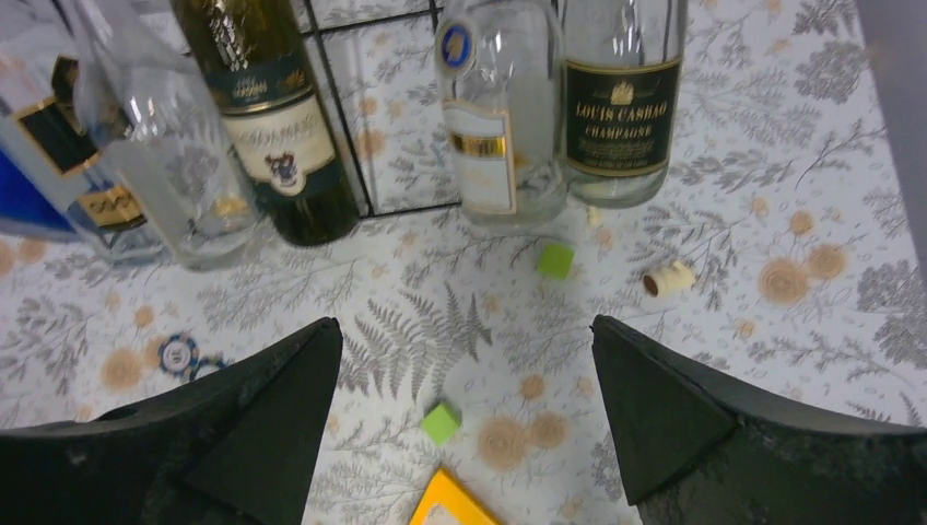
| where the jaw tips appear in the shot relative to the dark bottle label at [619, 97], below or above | below |
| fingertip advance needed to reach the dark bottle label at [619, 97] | 20.7 centimeters |
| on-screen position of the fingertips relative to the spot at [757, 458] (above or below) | above |
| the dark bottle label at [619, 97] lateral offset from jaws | 10.1 centimeters right |
